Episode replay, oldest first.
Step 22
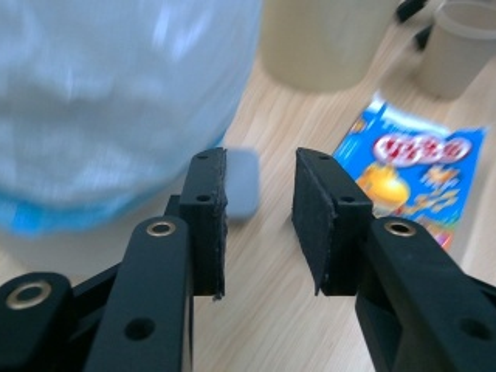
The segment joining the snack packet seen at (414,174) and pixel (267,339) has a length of 18.1 centimetres.
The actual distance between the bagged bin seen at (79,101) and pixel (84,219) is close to 5.2 centimetres.
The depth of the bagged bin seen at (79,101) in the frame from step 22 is 9.6 centimetres.
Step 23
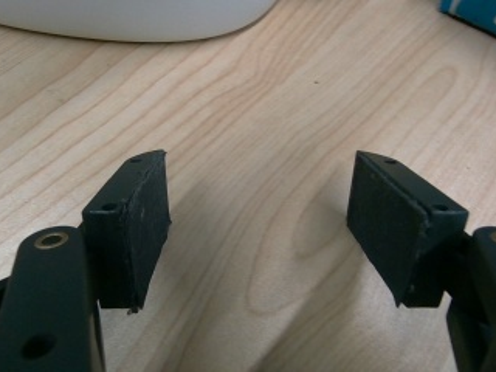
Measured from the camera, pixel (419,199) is 7.2 centimetres away.
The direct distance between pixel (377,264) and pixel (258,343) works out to 3.9 centimetres.
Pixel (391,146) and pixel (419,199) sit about 5.6 centimetres from each other.
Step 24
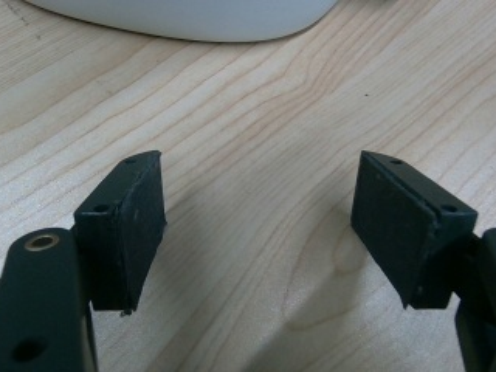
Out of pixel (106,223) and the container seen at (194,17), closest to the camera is pixel (106,223).
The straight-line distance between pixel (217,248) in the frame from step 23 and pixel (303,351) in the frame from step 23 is 3.7 centimetres.
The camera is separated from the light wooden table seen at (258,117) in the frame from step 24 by 12.6 centimetres.
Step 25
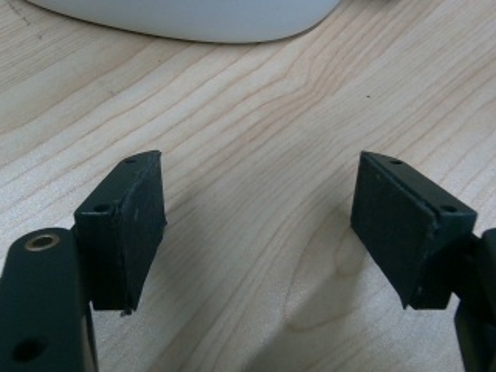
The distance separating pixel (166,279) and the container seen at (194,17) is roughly 10.1 centimetres.
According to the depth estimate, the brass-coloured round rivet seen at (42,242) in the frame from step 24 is 6.7 centimetres from the camera.
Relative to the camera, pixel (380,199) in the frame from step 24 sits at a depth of 8.1 centimetres.
